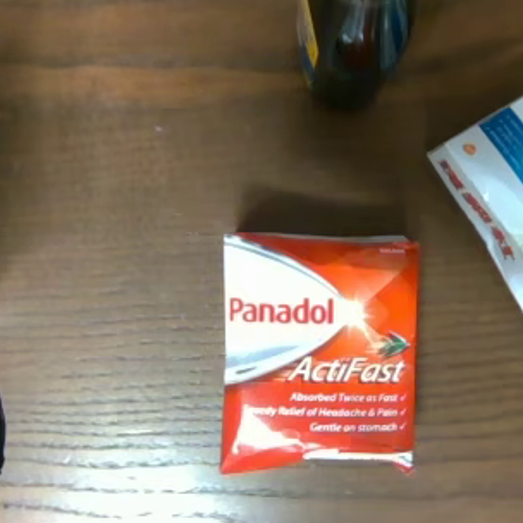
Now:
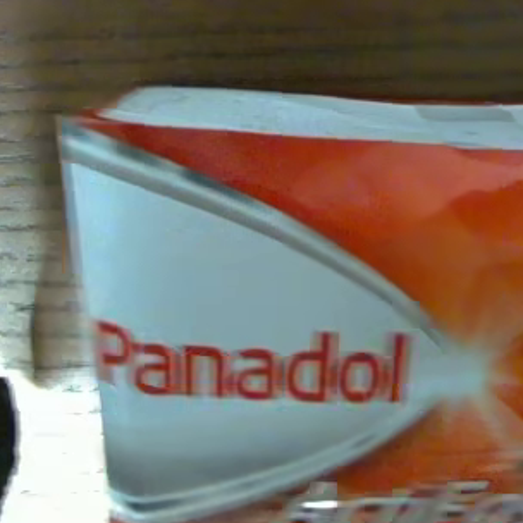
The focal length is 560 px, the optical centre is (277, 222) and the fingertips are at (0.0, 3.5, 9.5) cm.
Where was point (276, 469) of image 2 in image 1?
[290, 351]
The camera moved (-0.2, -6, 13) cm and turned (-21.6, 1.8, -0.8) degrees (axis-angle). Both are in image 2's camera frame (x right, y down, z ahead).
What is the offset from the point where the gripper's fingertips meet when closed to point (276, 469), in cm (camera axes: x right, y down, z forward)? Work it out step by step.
In image 1: (290, 351)
Lens distortion: small
Without the rotation = (290, 351) rotated by (21.6, -1.8, 0.8) degrees = (272, 137)
Shift in y = 137 − 469 = -332 px
Pixels from centre = 137 − 222 = -85 px
Depth = (focal length × move down − pixels from centre × move ahead) / shift = (560 × (-6) − (-85) × 13) / (-332) = (-3360 − (-1105)) / (-332) = -2255 / (-332) = 6.8 cm
Right of the camera = (x − centre x) × depth / focal length = (276 − 277) × 6.8 / 560 = 0.0 cm
Down from the camera = (y − centre y) × depth / focal length = (469 − 222) × 6.8 / 560 = 3.0 cm
Offset = (right, down, depth) − fingertips = (0.0, 3.0, 6.8) − (0.0, 3.5, 9.5) = (0.0, -0.5, -2.7) cm
Between the fingers? maybe
